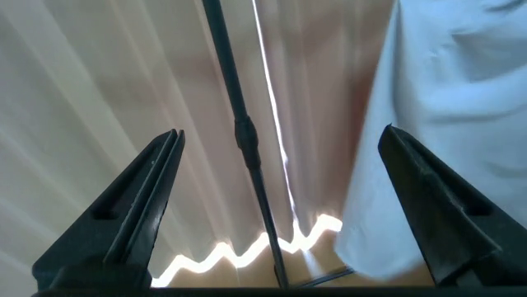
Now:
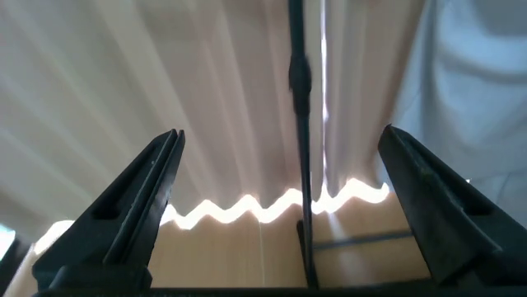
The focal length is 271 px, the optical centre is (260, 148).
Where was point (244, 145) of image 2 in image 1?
[211, 194]
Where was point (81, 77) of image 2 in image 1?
[38, 146]
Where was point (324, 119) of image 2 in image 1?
[284, 161]
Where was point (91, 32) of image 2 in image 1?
[48, 104]
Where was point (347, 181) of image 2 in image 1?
[318, 217]
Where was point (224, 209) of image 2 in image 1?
[198, 261]
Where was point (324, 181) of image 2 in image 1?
[295, 220]
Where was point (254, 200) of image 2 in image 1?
[228, 247]
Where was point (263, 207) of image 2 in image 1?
[238, 254]
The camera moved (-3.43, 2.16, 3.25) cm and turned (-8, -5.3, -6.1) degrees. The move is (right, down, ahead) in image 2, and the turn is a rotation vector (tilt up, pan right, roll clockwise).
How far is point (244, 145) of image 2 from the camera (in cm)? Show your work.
In image 1: (211, 194)
Lens distortion: small
With the camera's turn undone = (211, 194) rotated by (8, 5.3, 6.1) degrees = (234, 151)
Parallax in x = 234 - 244 = -10 px
Pixels from centre = 234 - 260 = -26 px
Depth = (focal length * move right - pixels from centre * move ahead) / parallax = (271 * (-3.43) - (-26) * 3.25) / (-10) = (-929.53 - (-84.5)) / (-10) = -845.03 / (-10) = 84.5 cm
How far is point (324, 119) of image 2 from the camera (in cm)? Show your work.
In image 1: (284, 161)
Lens distortion: small
With the camera's turn undone = (284, 161) rotated by (8, 5.3, 6.1) degrees = (310, 127)
Parallax in x = 310 - 324 = -14 px
Pixels from centre = 310 - 260 = 50 px
Depth = (focal length * move right - pixels from centre * move ahead) / parallax = (271 * (-3.43) - 50 * 3.25) / (-14) = (-929.53 - 162.5) / (-14) = -1092.03 / (-14) = 78.0 cm
